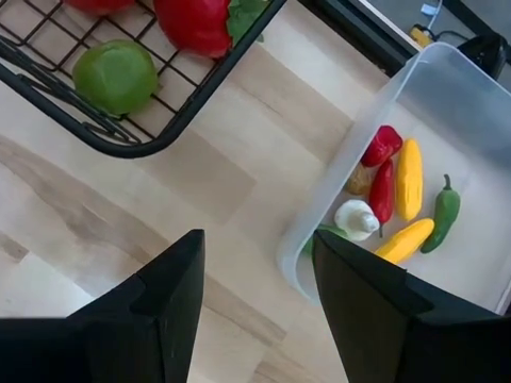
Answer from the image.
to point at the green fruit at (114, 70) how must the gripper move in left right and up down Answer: Left by 8.3 centimeters, up by 4.9 centimeters.
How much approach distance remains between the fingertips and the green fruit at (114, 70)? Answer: 12.3 centimeters.
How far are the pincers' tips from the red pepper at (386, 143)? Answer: 18.4 centimeters.
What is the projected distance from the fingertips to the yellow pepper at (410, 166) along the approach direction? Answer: 15.8 centimeters.
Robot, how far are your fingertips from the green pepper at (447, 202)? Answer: 22.3 centimeters.
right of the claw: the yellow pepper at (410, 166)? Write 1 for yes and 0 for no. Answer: 1
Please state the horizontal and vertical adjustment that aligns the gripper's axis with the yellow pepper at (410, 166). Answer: Right by 12.4 centimeters, down by 2.1 centimeters.
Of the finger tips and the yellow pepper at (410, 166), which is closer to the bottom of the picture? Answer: The finger tips.
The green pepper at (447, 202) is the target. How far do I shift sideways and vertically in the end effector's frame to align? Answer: Right by 15.6 centimeters, down by 4.9 centimeters.
